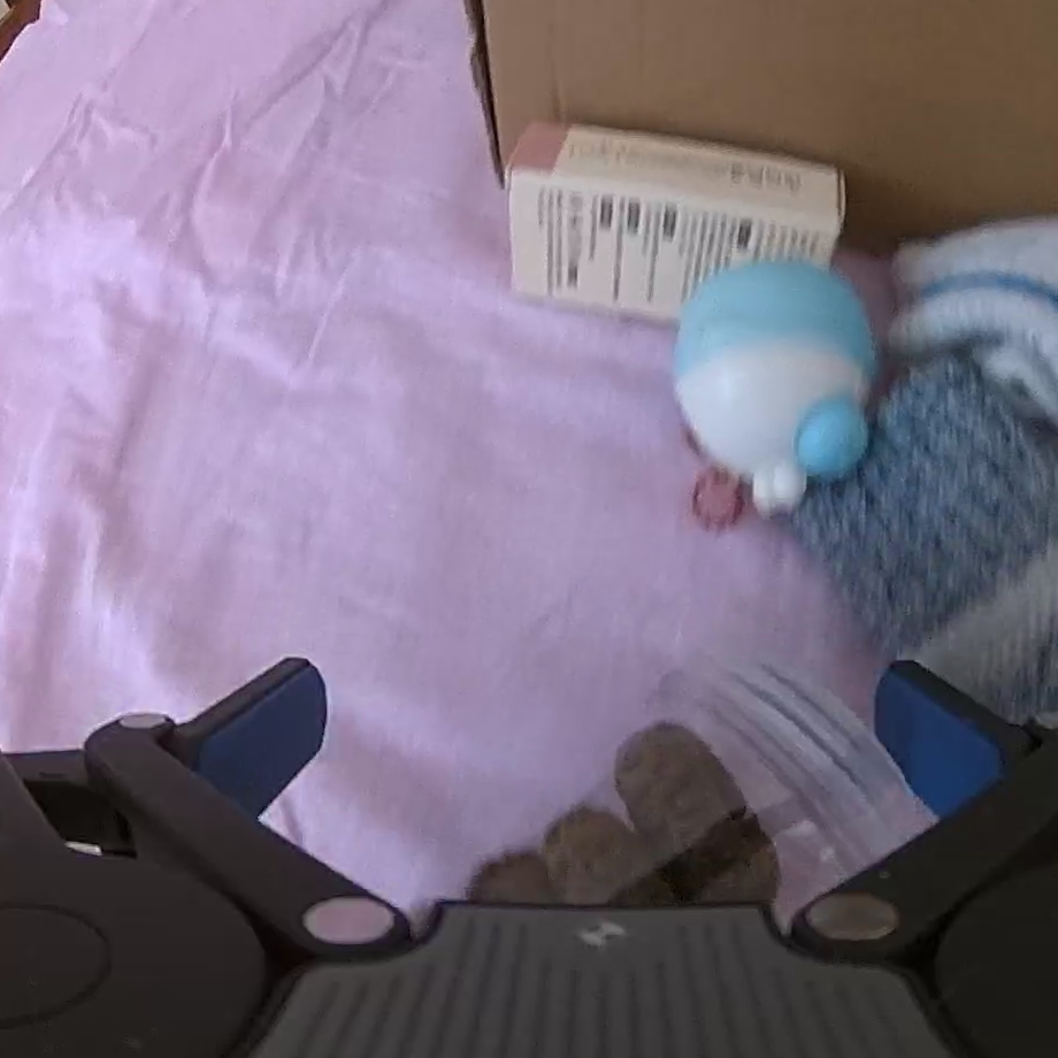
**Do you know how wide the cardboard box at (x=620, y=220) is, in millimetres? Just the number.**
45

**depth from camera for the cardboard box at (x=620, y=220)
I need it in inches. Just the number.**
8

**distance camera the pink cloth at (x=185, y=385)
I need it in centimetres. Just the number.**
21

